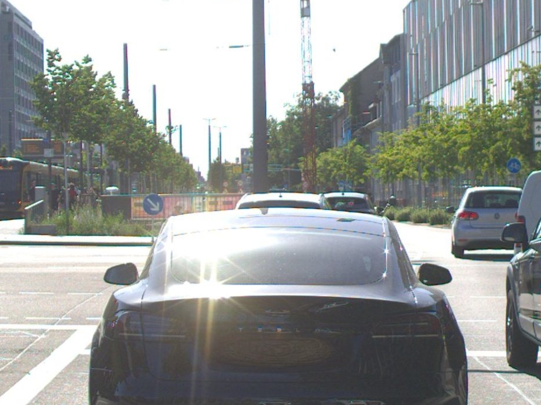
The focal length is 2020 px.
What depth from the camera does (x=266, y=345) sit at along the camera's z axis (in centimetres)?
951

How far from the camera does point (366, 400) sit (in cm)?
955

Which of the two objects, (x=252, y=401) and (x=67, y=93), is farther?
(x=67, y=93)

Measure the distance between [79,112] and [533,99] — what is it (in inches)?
732

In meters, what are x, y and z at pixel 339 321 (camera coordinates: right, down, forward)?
(0.33, 0.56, 9.55)

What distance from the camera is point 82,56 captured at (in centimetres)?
6708

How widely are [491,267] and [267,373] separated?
27.5 m

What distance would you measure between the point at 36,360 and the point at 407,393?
9091mm

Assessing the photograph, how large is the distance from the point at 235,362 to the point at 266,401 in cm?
37

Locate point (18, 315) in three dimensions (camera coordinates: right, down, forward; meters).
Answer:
(-2.91, 1.30, 23.30)

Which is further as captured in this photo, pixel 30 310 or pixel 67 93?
pixel 67 93

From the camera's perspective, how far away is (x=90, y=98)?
221ft

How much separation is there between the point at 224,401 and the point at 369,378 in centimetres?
71

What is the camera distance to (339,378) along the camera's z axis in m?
9.53

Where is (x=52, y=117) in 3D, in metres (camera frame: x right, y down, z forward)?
(-7.15, -2.78, 66.09)

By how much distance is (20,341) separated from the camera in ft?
65.6

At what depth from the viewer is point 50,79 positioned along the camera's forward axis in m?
66.7

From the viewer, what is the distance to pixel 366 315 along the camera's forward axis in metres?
9.49

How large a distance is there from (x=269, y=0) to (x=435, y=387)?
51968mm

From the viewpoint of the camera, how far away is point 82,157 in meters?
66.8

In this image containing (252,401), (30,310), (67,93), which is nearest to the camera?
(252,401)

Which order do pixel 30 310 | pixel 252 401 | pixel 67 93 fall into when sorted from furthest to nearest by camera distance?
pixel 67 93 → pixel 30 310 → pixel 252 401
